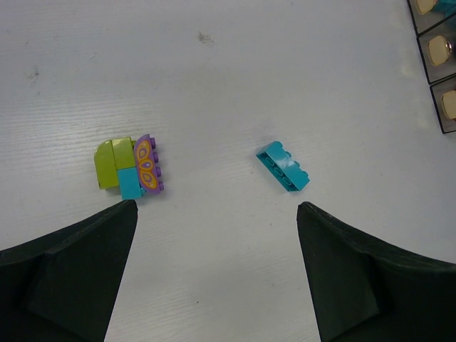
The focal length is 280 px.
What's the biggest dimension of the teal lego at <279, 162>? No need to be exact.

0.06 m

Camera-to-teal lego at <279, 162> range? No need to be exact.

0.32 m

